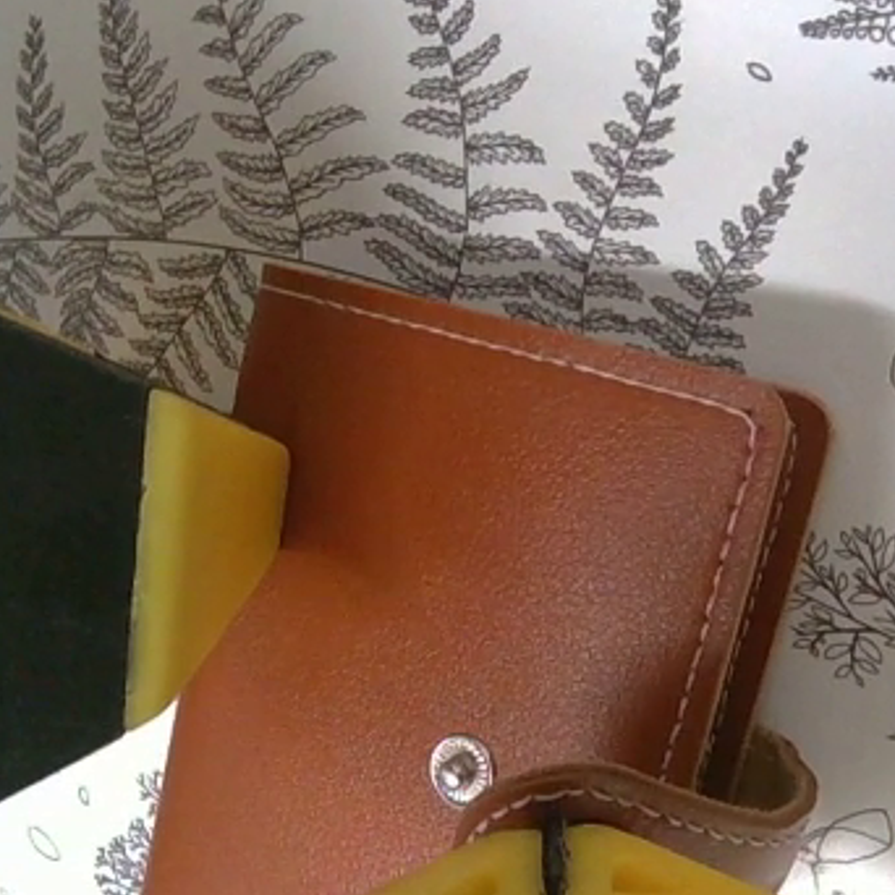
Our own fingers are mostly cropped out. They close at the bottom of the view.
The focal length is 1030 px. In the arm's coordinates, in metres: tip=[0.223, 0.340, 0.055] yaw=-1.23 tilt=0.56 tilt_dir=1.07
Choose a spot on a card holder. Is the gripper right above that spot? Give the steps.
Card holder: at (545, 529)
Going straight down, the gripper lands at: (673, 757)
Offset right in the image ≈ -0.008 m
Offset up in the image ≈ 0.031 m
Image right, in the arm's axes = (cos(yaw), sin(yaw)) = (cos(-1.23), sin(-1.23)) = (0.334, -0.942)
Image up, in the arm's axes = (-sin(yaw), cos(yaw)) = (0.942, 0.334)
Move = offset right × image right + offset up × image up = -0.008 × (0.334, -0.942) + 0.031 × (0.942, 0.334) = (0.027, 0.018) m
New position = tip + move = (0.223, 0.340) + (0.027, 0.018) = (0.250, 0.358) m
Length of the move = √(0.027² + 0.018²) = 0.032 m
Lined up (within 0.02 m)? 0.032 ≥ 0.02, so no
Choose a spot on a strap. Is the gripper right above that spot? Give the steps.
Strap: at (744, 833)
Going straight down, the gripper lands at: (673, 757)
Offset right in the image ≈ 0.016 m
Offset up in the image ≈ 0.003 m
Image right, in the arm's axes = (cos(yaw), sin(yaw)) = (cos(-1.23), sin(-1.23)) = (0.334, -0.942)
Image up, in the arm's axes = (-sin(yaw), cos(yaw)) = (0.942, 0.334)
Move = offset right × image right + offset up × image up = 0.016 × (0.334, -0.942) + 0.003 × (0.942, 0.334) = (0.008, -0.014) m
New position = tip + move = (0.223, 0.340) + (0.008, -0.014) = (0.231, 0.326) m
Length of the move = √(0.008² + (-0.014)²) = 0.016 m
Lined up (within 0.02 m)? 0.016 < 0.02, so yes
